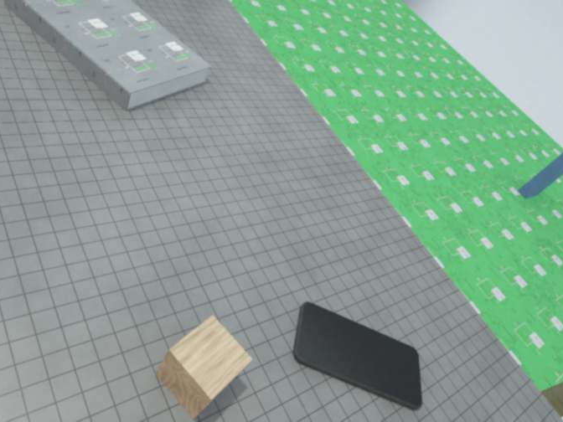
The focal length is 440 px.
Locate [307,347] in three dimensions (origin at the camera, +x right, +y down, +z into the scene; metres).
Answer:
(0.025, 0.132, 0.428)

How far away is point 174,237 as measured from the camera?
45.2 cm

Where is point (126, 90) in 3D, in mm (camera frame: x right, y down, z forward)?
(-189, -146, 526)

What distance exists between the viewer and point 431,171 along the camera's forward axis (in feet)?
8.79

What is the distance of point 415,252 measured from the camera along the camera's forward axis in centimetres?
61.5

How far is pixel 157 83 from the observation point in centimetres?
56.0

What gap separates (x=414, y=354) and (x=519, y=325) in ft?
6.23

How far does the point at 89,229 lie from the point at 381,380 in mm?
322

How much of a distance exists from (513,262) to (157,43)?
2.35m

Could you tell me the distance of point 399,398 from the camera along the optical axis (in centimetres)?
43.6

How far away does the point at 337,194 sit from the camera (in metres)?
0.62

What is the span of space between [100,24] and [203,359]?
486mm

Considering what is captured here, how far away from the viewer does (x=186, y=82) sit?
2.030 ft

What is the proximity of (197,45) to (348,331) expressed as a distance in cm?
51.9

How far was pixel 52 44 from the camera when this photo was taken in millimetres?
558

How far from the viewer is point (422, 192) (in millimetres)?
2472

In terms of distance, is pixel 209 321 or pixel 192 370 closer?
pixel 192 370

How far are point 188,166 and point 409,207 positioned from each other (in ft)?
6.41

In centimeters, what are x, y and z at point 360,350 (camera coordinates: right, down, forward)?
(8.1, 14.3, 45.3)
